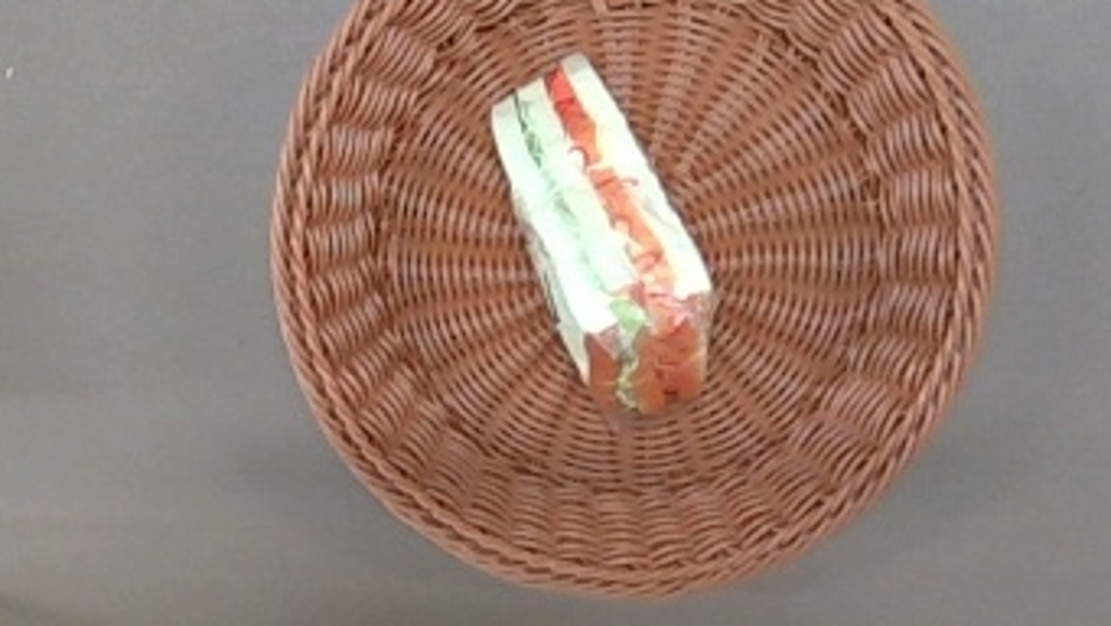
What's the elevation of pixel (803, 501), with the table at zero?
4.5 cm
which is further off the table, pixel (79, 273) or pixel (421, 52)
Pixel (421, 52)
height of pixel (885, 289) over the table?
2.0 cm
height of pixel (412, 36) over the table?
3.6 cm
